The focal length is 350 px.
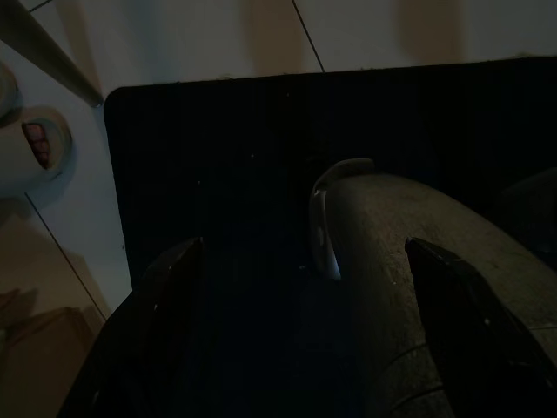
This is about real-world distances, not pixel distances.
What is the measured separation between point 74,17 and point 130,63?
4.22 inches

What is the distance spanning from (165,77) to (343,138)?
321 millimetres

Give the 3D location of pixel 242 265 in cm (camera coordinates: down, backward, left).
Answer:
(10.2, -63.6, 6.9)

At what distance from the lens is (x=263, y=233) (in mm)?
631

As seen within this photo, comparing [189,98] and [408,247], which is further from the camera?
[189,98]

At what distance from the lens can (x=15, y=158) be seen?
0.540 m

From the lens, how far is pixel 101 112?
0.584 metres

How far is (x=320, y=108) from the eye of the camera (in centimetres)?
61.0

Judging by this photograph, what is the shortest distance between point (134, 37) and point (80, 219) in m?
0.328

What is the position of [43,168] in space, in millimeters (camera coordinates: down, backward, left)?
(-67, -565, 389)

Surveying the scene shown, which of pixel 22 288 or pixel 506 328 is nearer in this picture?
pixel 506 328

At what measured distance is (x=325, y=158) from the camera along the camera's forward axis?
61.7cm

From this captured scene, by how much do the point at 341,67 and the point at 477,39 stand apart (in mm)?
247

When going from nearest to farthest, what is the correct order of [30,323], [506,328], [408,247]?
[506,328] → [408,247] → [30,323]

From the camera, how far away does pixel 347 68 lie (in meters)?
0.597

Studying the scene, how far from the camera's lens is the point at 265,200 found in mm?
622

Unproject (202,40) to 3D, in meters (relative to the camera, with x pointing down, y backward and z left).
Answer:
(-0.285, -0.582, 0.131)

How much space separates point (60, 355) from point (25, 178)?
291 millimetres

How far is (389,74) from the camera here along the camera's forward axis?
60.9 cm

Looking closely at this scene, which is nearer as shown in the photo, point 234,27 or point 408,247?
point 408,247

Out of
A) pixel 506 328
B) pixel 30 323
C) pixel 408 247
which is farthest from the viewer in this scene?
pixel 30 323

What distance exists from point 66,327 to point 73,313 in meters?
0.044

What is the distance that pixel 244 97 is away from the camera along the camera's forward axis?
599mm
